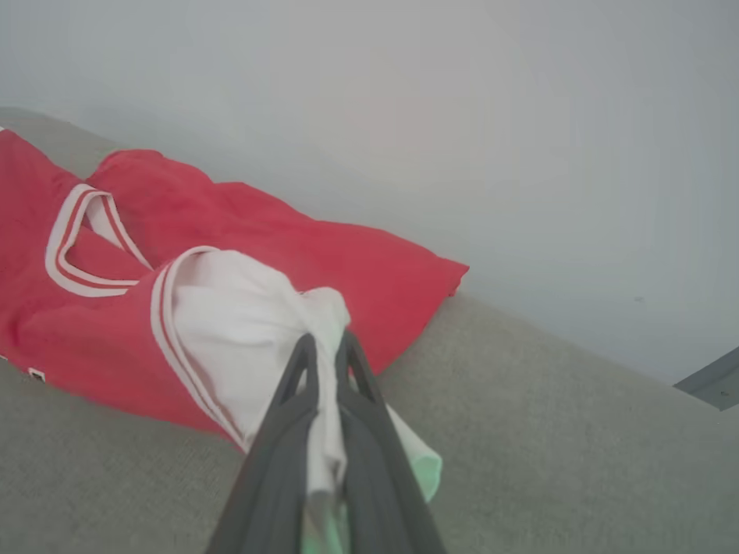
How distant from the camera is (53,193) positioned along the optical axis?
25.9 cm

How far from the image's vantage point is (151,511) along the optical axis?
0.192m

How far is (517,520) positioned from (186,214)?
31.9 cm

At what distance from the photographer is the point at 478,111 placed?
367 millimetres

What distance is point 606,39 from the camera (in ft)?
0.980

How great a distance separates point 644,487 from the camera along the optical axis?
0.257 metres

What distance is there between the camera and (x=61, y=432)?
0.207m

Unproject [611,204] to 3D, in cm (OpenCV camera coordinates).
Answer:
(22.7, -6.9, 39.1)

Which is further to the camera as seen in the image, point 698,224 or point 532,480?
point 698,224

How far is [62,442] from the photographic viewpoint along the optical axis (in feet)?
0.671

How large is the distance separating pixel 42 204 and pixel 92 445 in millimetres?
181

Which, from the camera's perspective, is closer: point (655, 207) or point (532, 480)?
point (532, 480)

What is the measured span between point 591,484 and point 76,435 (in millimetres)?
316

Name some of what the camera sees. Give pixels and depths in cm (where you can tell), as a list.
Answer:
- garment (54,263): 23.6 cm
- grey metal bracket (734,376)

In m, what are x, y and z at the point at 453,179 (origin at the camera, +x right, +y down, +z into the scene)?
(0.089, -0.104, 0.426)

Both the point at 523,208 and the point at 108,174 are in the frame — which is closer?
the point at 108,174

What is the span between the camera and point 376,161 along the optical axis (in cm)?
43.9

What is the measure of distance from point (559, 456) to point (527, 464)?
0.025m
